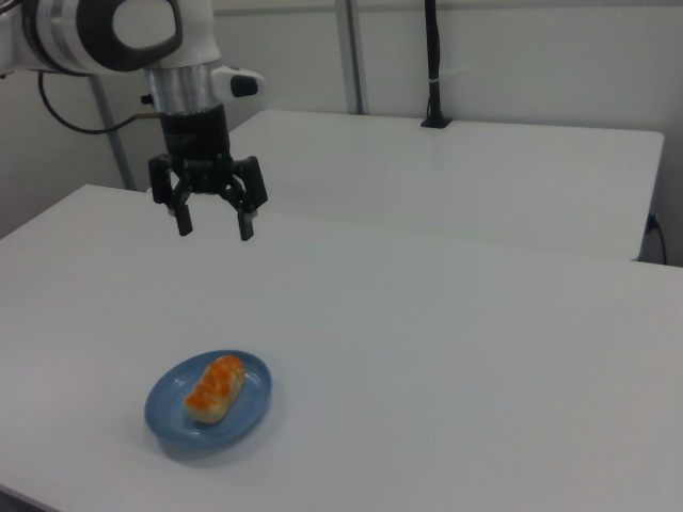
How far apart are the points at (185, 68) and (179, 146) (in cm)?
9.1
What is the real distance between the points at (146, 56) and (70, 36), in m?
0.071
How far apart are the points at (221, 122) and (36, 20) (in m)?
0.214
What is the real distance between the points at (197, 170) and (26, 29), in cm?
23.2
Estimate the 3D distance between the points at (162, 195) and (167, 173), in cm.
3.0
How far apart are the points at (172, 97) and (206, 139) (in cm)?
6.0
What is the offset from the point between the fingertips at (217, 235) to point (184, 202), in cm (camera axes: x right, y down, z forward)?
-4.4, -4.3, 0.4
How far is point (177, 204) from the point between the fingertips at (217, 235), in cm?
6.3
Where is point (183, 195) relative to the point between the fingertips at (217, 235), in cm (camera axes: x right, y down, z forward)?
-3.8, -4.9, -2.3
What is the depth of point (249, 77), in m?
0.750
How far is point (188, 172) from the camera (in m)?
0.786
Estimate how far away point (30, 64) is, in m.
0.687
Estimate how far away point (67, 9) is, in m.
0.616
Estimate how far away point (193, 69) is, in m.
0.711
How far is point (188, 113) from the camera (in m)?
0.740
